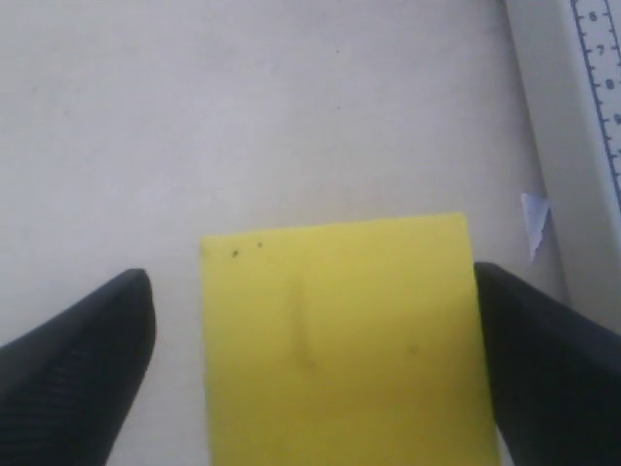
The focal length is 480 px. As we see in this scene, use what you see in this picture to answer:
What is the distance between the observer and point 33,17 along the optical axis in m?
0.19

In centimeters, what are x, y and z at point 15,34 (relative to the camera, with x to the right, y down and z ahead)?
(-11.3, -6.8, 18.5)

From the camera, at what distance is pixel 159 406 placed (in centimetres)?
15.7

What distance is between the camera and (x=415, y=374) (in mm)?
97

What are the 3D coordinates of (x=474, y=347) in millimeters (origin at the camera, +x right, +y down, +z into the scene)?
(34, 28, 98)

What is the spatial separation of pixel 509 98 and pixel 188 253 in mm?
129

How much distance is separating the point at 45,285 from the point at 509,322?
14.8 centimetres

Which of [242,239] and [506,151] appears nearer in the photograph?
[242,239]

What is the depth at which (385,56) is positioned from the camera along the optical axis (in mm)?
181

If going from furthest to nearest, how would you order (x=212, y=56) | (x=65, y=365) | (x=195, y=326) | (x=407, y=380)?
(x=212, y=56) > (x=195, y=326) > (x=407, y=380) > (x=65, y=365)

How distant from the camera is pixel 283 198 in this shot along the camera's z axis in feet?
0.56

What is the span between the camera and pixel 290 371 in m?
0.10

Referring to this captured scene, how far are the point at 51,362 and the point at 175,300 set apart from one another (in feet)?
0.29

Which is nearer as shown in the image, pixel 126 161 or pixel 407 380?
pixel 407 380

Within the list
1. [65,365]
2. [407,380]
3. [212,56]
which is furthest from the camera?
[212,56]

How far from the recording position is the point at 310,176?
172 mm

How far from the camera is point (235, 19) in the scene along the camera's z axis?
18.5 centimetres

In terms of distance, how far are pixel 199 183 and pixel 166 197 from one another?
13 mm

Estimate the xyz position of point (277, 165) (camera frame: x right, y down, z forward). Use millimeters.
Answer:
(-11, -17, 173)

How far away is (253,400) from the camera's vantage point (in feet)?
0.32

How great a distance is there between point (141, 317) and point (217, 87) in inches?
4.04
